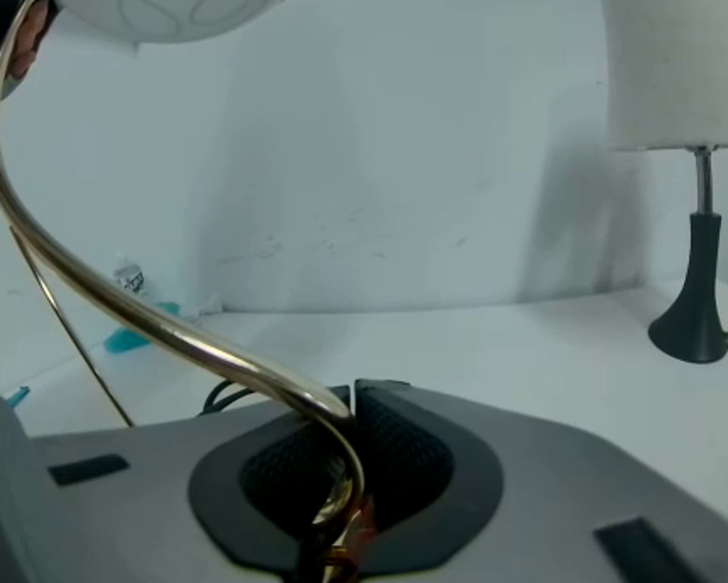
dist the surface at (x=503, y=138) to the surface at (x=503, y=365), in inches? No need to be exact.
about 12 inches

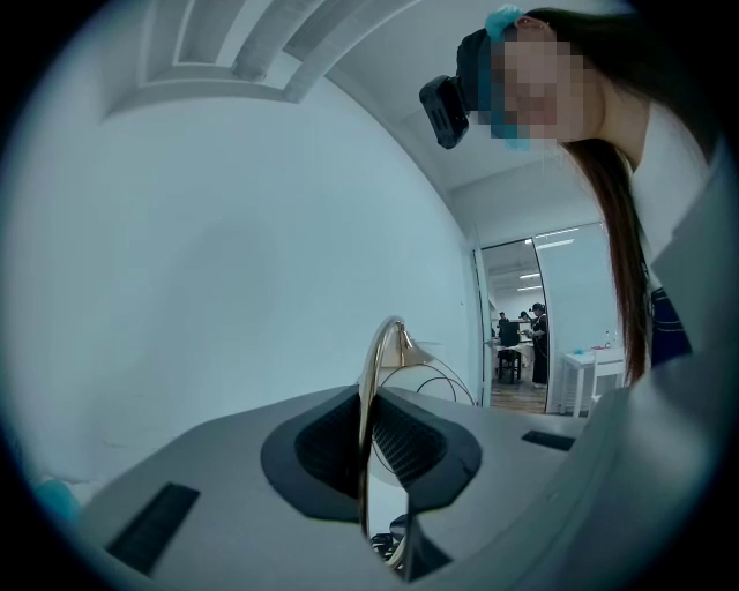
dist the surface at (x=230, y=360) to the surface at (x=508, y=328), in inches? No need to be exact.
about 150 inches

